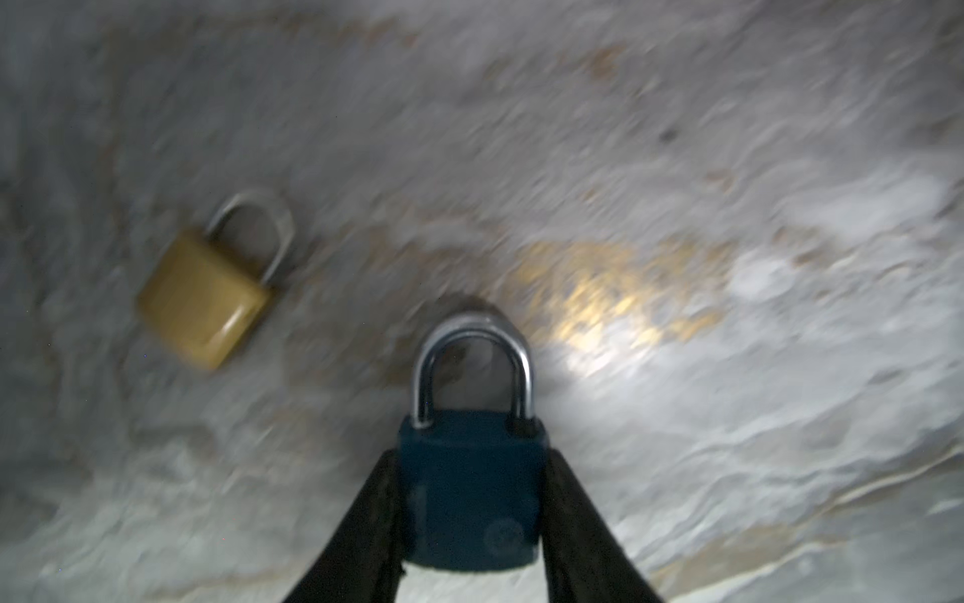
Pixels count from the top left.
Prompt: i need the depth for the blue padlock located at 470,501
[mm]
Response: 81 mm

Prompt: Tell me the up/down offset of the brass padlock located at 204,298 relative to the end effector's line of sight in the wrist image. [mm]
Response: up: 49 mm

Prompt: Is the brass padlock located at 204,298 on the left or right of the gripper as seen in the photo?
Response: left

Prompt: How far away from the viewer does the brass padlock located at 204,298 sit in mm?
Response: 78 mm

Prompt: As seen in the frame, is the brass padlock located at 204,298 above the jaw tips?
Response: yes

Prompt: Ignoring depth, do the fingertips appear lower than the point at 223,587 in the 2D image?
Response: no

